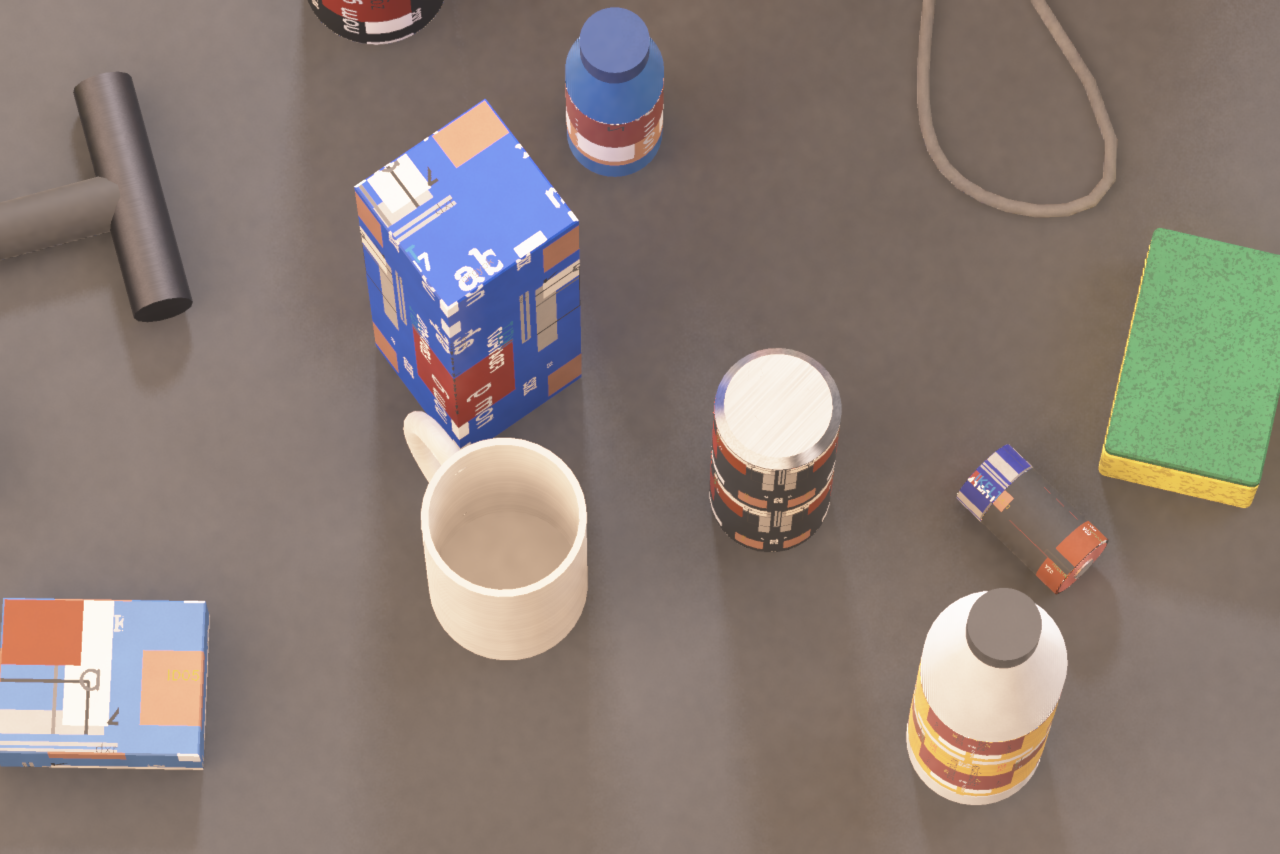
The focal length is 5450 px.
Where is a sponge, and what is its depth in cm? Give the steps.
Location: (1198, 371)
Edge pixels: (1175, 491), (1231, 244)
Apparent size = √((1231 − 1175)² + (491 − 244)²) = 253 px
True size ≈ 11.1 cm
Depth = focal length × true size / apparent size = 5450 × 11.1 / 253 = 239.1 cm
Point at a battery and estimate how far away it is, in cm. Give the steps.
Location: (1032, 519)
Edge pixels: (978, 467), (1085, 570)
Apparent size = √((1085 − 978)² + (570 − 467)²) = 149 px
True size ≈ 6.4 cm
Depth = focal length × true size / apparent size = 5450 × 6.4 / 149 = 234.1 cm
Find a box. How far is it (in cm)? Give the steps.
Location: (103, 683)
Edge pixels: (102, 767), (105, 600)
Apparent size = √((105 − 102)² + (767 − 600)²) = 167 px
True size ≈ 7.2 cm
Depth = focal length × true size / apparent size = 5450 × 7.2 / 167 = 235.0 cm
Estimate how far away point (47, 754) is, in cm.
233.2
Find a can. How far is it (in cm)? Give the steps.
Location: (774, 449)
Edge pixels: (712, 442), (835, 458)
Apparent size = √((835 − 712)² + (458 − 442)²) = 124 px
True size ≈ 5.2 cm
Depth = focal length × true size / apparent size = 5450 × 5.2 / 124 = 228.5 cm
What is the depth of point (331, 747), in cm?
235.8
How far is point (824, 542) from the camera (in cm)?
238.6
